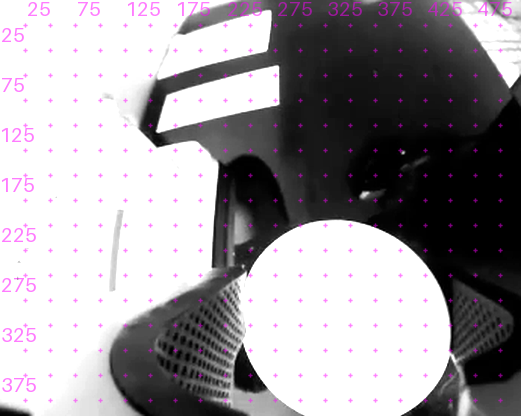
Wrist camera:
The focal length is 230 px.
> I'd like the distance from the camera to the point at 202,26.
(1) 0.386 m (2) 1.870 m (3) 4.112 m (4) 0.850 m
(1)
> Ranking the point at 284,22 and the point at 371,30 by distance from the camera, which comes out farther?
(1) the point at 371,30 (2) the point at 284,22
(2)
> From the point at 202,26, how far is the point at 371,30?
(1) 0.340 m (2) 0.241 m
(1)
